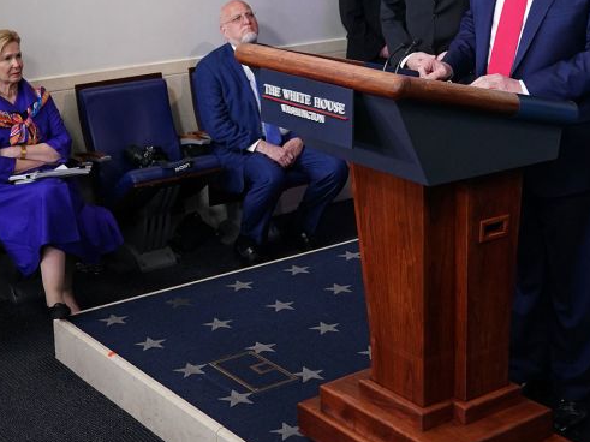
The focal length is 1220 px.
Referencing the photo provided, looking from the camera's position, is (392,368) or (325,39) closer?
(392,368)

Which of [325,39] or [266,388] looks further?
[325,39]

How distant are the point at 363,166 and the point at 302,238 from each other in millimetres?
3133

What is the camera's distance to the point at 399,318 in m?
3.70

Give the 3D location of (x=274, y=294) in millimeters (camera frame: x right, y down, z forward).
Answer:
(-95, 350, 5805)

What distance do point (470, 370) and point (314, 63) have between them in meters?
1.08

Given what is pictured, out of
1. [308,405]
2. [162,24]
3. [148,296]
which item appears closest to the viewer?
[308,405]

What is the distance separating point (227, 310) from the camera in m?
5.63

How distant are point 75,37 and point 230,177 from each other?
1142 millimetres

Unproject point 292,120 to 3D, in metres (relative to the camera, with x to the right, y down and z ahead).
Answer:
(-0.01, -0.29, 3.55)

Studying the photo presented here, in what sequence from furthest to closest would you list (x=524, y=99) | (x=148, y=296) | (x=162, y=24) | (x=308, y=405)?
(x=162, y=24) → (x=148, y=296) → (x=308, y=405) → (x=524, y=99)

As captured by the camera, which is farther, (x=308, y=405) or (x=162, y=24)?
(x=162, y=24)

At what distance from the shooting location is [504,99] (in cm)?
336

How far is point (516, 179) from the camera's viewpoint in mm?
3640

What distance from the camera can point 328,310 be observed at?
5.56 m

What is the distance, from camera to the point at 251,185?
6.58 m

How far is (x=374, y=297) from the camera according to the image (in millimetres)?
3804

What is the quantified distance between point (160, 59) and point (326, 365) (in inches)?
107

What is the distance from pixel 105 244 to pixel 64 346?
860mm

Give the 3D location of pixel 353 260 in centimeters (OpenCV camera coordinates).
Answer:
(30, 20, 627)

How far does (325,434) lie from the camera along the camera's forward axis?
417 centimetres

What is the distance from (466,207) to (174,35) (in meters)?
3.83

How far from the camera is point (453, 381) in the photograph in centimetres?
378
